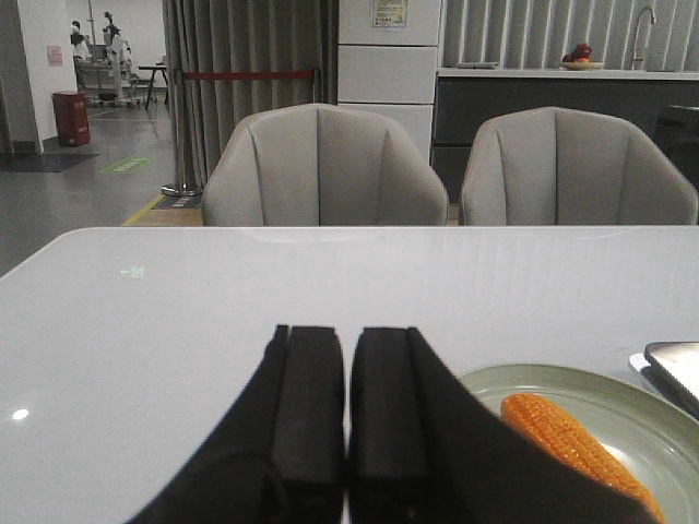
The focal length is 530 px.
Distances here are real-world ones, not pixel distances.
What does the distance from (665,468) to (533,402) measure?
0.094 meters

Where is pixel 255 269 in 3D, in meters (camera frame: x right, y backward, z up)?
(-0.126, -0.705, -0.041)

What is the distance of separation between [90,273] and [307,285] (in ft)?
0.907

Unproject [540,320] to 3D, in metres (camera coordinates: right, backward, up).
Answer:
(0.204, -0.578, -0.089)

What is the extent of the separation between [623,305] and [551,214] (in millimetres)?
612

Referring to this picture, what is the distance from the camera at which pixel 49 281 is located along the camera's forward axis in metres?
0.658

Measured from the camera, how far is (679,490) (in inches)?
13.47

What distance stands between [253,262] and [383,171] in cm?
47.6

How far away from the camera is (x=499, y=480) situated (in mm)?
65

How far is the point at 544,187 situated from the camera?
118.8 centimetres

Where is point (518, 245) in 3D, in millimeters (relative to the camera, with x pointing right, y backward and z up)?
(254, -813, -11)

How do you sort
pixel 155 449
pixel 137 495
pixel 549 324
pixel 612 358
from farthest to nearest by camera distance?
pixel 549 324 → pixel 612 358 → pixel 155 449 → pixel 137 495

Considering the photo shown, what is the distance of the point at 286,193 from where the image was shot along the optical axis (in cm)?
112.4

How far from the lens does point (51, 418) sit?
0.415 metres

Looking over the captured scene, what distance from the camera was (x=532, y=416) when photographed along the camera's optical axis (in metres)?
0.361

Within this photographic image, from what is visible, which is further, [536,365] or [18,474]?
[536,365]

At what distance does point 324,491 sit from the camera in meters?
0.071

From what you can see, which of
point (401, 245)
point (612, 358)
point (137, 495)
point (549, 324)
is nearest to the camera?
point (137, 495)

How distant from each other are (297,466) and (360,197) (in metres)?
1.073

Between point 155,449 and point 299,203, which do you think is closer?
point 155,449

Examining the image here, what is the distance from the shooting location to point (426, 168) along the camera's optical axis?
109.7cm

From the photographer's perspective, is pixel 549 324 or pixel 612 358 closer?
pixel 612 358
